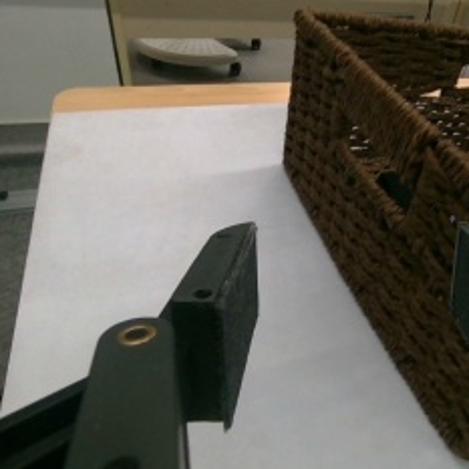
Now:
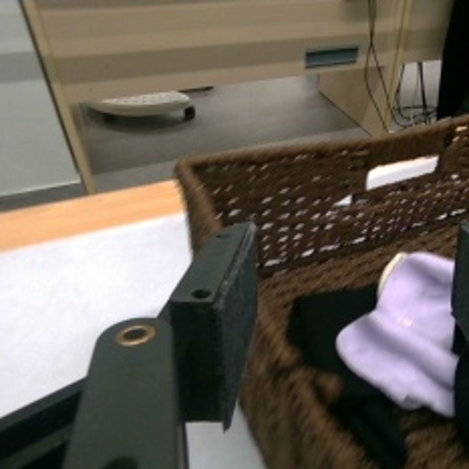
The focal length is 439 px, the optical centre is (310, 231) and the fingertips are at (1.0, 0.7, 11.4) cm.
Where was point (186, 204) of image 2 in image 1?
[303, 47]
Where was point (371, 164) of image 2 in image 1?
[467, 58]
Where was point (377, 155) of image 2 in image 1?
out of view
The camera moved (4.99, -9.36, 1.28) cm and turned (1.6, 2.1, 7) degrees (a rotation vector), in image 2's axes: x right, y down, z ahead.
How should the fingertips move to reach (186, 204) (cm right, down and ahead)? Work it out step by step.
Same point in image 1: (303, 47)
Lens distortion: small
Corrected for the turn = (303, 47) rotated by (-1.6, -2.1, -7) degrees = (266, 64)
Parallax in y = 64 − 204 = -140 px
Pixels from centre = 64 − 231 = -167 px
Depth = (focal length × move down − pixels from centre × move ahead) / parallax = (439 × (-9.36) − (-167) × 1.28) / (-140) = (-4109.04 − (-213.76)) / (-140) = -3895.28 / (-140) = 27.8 cm
Right of the camera = (x − centre x) × depth / focal length = (186 − 310) × 27.8 / 439 = -7.9 cm
Down from the camera = (y − centre y) × depth / focal length = (204 − 231) × 27.8 / 439 = -1.7 cm
Offset = (right, down, depth) − fingertips = (-7.9, -1.7, 27.8) − (1.0, 0.7, 11.4) = (-8.9, -2.4, 16.4) cm
Between the fingers? no
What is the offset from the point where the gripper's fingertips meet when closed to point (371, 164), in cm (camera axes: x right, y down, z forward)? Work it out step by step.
Same point in image 1: (467, 58)
Lens distortion: small
Corrected for the turn = (467, 58) rotated by (-1.6, -2.1, -7) degrees = (427, 57)
Parallax in y = 57 − 164 = -107 px
Pixels from centre = 57 − 231 = -174 px
Depth = (focal length × move down − pixels from centre × move ahead) / parallax = (439 × (-9.36) − (-174) × 1.28) / (-107) = (-4109.04 − (-222.72)) / (-107) = -3886.32 / (-107) = 36.3 cm
Right of the camera = (x − centre x) × depth / focal length = (371 − 310) × 36.3 / 439 = 5.0 cm
Down from the camera = (y − centre y) × depth / focal length = (164 − 231) × 36.3 / 439 = -5.5 cm
Offset = (right, down, depth) − fingertips = (5.0, -5.5, 36.3) − (1.0, 0.7, 11.4) = (4.0, -6.2, 24.9) cm
Between the fingers? no
